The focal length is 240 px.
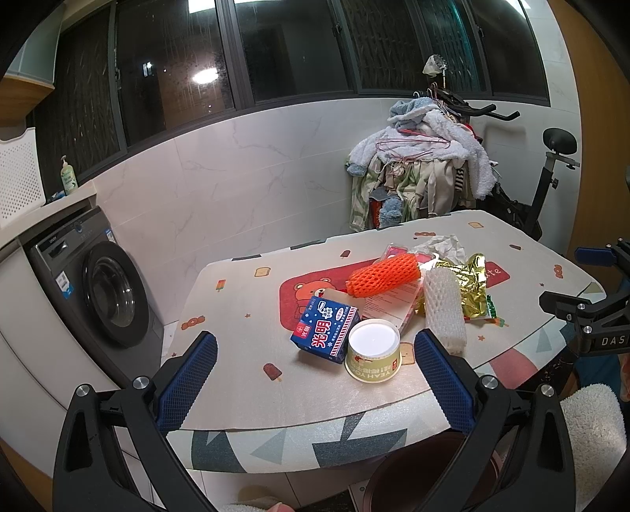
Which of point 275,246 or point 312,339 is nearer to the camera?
point 312,339

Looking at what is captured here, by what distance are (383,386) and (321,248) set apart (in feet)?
1.457

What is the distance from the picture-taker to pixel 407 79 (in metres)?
1.415

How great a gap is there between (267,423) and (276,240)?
1140mm

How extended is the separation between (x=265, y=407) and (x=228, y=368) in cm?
10.7

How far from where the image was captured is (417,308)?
38.1 cm

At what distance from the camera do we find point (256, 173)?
3.810ft

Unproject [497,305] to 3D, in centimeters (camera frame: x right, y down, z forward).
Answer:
(34.4, 8.2, 35.0)

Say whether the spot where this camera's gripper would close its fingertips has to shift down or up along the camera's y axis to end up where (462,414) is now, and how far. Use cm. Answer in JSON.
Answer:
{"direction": "down", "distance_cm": 1.8}

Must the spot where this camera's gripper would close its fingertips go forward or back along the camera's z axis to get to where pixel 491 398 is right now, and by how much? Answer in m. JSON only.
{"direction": "back", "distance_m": 0.076}

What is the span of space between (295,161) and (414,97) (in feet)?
2.596

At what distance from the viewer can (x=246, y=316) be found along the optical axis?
1.572 ft

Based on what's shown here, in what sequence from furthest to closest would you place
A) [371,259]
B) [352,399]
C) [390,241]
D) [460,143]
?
[460,143] > [390,241] > [371,259] > [352,399]

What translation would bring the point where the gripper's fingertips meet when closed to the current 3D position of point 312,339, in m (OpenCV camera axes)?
(-0.001, 0.079, 0.212)

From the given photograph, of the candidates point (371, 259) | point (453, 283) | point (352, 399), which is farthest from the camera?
point (371, 259)

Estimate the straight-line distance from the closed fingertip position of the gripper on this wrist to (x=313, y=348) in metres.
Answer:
0.222

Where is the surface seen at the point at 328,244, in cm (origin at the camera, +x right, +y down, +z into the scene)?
(4.5, -4.8, 69.3)

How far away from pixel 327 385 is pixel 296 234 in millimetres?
1126

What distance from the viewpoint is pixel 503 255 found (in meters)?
0.466

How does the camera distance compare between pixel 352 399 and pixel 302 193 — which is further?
pixel 302 193

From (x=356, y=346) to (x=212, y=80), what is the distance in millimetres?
1449

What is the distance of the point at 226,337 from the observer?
0.433 metres

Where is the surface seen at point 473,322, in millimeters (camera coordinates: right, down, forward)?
(276, 104, 341)

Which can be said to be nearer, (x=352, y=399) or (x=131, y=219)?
(x=352, y=399)

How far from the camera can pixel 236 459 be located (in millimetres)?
231

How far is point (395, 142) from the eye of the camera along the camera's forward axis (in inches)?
42.11

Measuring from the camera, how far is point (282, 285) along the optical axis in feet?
1.822
